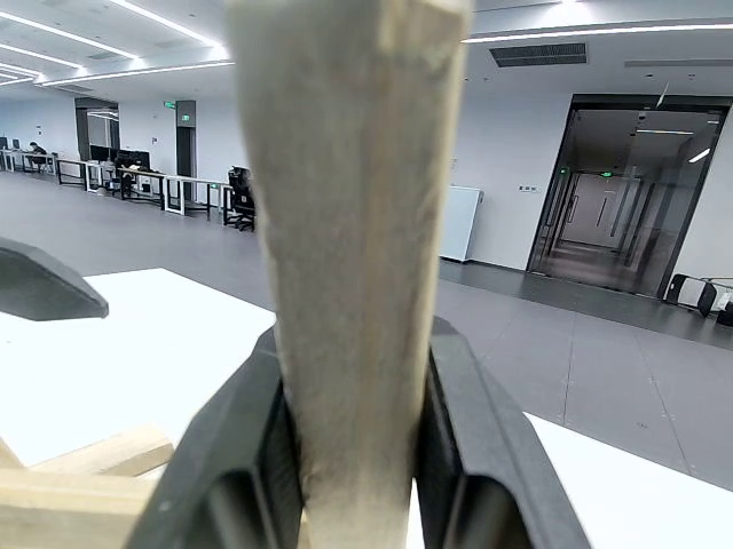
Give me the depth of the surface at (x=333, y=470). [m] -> 0.065m.
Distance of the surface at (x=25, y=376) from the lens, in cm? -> 36.7cm.
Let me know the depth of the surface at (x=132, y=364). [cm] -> 41.8cm.
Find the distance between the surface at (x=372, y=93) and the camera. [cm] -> 4.6cm.
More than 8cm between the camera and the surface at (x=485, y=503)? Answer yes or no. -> No.
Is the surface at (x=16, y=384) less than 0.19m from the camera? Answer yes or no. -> No.
